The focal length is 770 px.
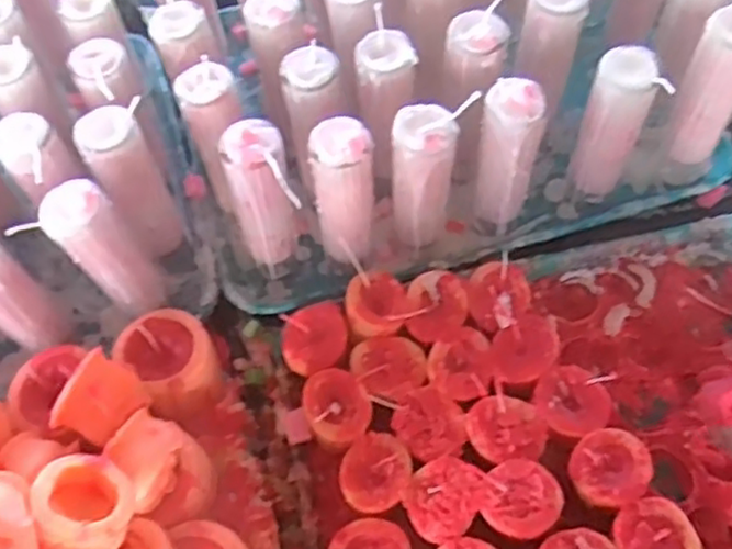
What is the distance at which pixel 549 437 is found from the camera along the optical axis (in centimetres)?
53.8

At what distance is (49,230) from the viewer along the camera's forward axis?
48.5cm

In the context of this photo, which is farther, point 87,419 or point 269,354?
point 269,354

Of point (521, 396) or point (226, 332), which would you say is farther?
point (226, 332)

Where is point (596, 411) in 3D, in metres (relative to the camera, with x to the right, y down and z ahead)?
(0.160, 0.095, 0.540)

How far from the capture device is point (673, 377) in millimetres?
594

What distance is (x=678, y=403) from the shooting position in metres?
0.58

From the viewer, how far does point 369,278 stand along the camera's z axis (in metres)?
0.59

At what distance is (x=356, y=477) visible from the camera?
0.53 m

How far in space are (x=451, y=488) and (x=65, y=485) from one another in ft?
0.79

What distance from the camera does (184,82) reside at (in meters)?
0.53

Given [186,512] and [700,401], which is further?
[700,401]

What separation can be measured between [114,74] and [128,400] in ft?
0.75

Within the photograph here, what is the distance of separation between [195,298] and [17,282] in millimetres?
156

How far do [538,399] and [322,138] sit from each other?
0.766ft

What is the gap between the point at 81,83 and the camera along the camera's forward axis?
1.802 feet

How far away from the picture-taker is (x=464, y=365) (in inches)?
22.06

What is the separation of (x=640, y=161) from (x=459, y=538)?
366 mm

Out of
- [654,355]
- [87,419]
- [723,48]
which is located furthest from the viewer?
[654,355]

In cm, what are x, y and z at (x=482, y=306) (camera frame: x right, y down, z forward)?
(8.6, 2.4, 57.5)

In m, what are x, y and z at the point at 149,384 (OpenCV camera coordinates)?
(-0.147, 0.075, 0.523)

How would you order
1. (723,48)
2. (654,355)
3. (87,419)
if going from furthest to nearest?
(654,355) > (723,48) > (87,419)

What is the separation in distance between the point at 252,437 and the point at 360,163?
0.23 m
